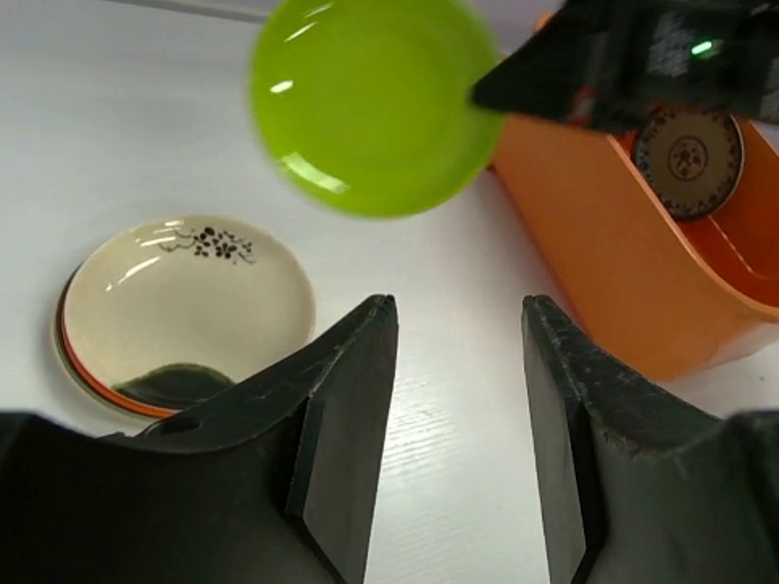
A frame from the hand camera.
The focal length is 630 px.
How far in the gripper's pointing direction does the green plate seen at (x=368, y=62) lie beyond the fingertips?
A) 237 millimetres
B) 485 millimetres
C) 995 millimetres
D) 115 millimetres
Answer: A
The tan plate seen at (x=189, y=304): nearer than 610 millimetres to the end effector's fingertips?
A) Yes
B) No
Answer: A
